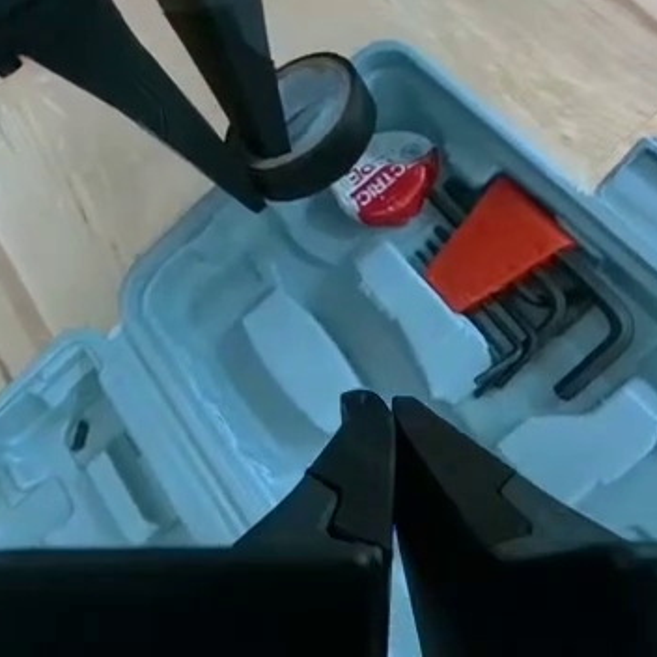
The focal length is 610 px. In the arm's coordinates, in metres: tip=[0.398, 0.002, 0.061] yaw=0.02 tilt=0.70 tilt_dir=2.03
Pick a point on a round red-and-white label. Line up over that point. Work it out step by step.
Round red-and-white label: at (385, 180)
Where the gripper would land: (460, 448)
Offset right in the image ≈ -0.015 m
Offset up in the image ≈ 0.079 m
Image right, in the arm's axes = (cos(yaw), sin(yaw)) = (cos(0.02), sin(0.02)) = (1.000, 0.020)
Image up, in the arm's axes = (-sin(yaw), cos(yaw)) = (-0.020, 1.000)
Move = offset right · image right + offset up · image up = -0.015 · (1.000, 0.020) + 0.079 · (-0.020, 1.000) = (-0.017, 0.079) m
Goal = tip + move = (0.398, 0.002) + (-0.017, 0.079) = (0.381, 0.081) m
Distance to move = √((-0.017)² + 0.079²) = 0.081 m
Lined up before moving (within 0.02 m)? 0.081 ≥ 0.02, so no
